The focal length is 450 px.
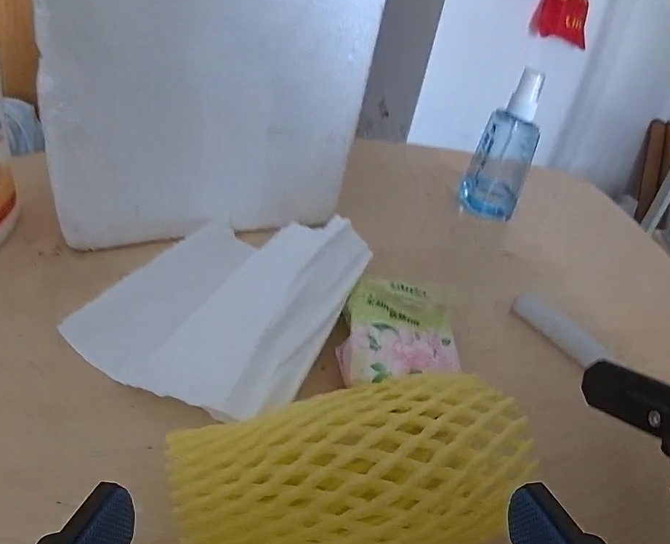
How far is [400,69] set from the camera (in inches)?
62.89

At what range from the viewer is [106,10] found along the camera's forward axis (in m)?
0.16

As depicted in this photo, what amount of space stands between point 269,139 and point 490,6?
1.50 meters

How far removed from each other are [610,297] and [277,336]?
274mm

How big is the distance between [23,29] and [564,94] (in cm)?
198.2

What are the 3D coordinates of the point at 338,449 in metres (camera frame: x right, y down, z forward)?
(0.001, 0.050, 0.119)

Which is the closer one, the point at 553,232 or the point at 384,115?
the point at 553,232

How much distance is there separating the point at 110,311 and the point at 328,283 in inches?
4.04

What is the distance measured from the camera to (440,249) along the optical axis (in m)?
0.30

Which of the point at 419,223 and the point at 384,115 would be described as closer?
the point at 419,223

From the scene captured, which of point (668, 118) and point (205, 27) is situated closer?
point (205, 27)

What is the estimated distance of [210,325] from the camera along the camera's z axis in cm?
17.9

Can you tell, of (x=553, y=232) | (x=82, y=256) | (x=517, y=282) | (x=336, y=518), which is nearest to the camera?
(x=336, y=518)

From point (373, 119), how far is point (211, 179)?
5.700 ft

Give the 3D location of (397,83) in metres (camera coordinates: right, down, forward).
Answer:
(0.242, -0.738, 1.620)

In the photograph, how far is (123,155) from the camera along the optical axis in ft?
0.68

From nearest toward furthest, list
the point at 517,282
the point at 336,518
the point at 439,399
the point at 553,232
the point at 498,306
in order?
1. the point at 336,518
2. the point at 439,399
3. the point at 498,306
4. the point at 517,282
5. the point at 553,232

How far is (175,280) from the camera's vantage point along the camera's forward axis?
213mm

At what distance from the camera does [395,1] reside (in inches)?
61.90

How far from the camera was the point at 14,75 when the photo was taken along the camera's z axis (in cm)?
107.9

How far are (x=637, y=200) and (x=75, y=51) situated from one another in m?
2.52

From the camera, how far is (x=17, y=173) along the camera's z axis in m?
0.30

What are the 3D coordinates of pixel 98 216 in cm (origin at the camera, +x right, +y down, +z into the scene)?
(-12.8, -3.5, 22.0)
